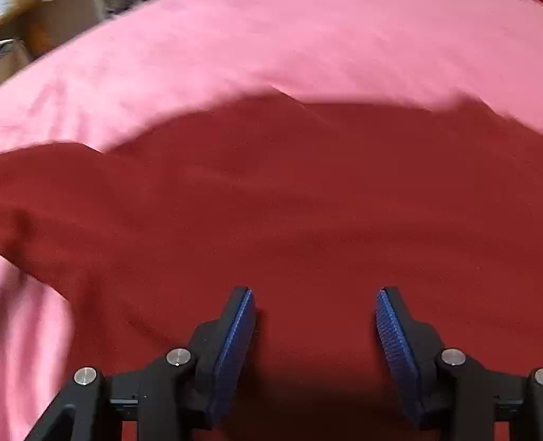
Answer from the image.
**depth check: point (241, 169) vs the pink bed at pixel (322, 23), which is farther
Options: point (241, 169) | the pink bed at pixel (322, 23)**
the pink bed at pixel (322, 23)

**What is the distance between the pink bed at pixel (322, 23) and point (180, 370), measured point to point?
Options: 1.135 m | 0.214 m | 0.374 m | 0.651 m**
0.374 m

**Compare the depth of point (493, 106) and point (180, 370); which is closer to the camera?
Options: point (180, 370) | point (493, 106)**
point (180, 370)

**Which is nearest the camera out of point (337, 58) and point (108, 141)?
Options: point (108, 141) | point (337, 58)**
point (108, 141)

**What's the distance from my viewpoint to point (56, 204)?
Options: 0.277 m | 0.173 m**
0.173 m

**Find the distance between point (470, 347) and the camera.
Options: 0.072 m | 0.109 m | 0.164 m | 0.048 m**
0.109 m

